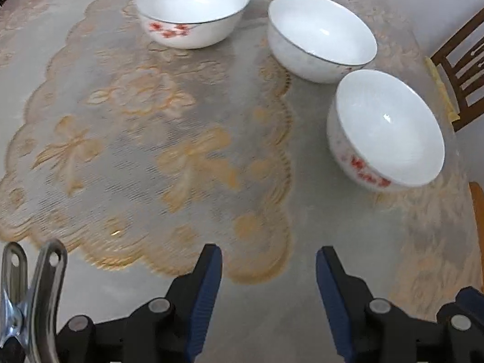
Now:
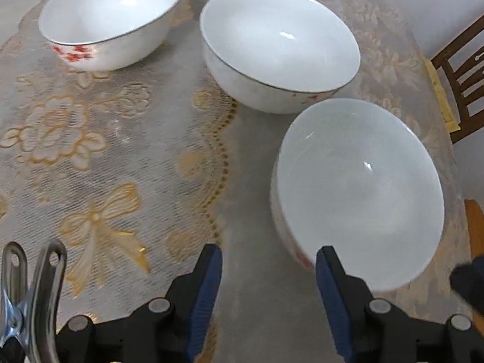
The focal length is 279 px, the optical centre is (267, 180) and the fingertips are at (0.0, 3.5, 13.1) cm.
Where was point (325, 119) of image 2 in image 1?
[359, 84]
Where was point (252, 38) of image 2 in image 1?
[302, 30]
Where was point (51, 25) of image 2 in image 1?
[144, 9]
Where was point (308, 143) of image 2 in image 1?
[350, 97]
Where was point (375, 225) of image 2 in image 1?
[397, 157]
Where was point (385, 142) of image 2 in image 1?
[400, 102]
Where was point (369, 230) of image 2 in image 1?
[392, 161]
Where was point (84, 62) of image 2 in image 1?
[179, 38]
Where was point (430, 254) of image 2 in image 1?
[435, 174]
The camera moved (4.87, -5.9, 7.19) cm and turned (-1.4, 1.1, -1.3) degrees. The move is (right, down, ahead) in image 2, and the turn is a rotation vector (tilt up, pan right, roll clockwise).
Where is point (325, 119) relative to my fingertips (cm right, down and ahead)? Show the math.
Same point in image 1: (359, 84)
Lens distortion: too large to triangulate
Depth ≈ 17.2 cm
Right of the camera ≈ 3.7 cm
Down from the camera ≈ -3.9 cm
From the fingertips = (right, down, depth) − fingertips = (3.7, -3.9, 17.2) − (0.0, 3.5, 13.1) = (3.7, -7.4, 4.1) cm
Between the fingers? no
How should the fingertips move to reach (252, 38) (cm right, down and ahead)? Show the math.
Same point in image 1: (302, 30)
Lens distortion: too large to triangulate
Depth ≈ 22.4 cm
Right of the camera ≈ -1.3 cm
Down from the camera ≈ -12.6 cm
From the fingertips = (right, down, depth) − fingertips = (-1.3, -12.6, 22.4) − (0.0, 3.5, 13.1) = (-1.3, -16.1, 9.3) cm
Between the fingers? no
